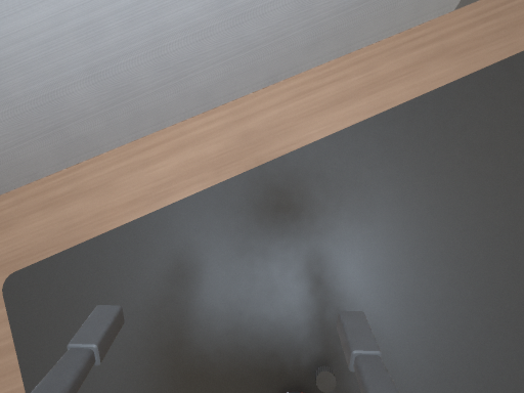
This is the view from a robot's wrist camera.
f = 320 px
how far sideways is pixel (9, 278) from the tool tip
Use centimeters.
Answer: 23.0 centimetres to the left
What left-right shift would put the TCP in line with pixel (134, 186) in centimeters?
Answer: 11.4 centimetres to the left
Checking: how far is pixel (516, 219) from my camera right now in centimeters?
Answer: Around 27.5 centimetres
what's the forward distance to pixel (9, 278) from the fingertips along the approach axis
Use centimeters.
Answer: Around 16.6 centimetres
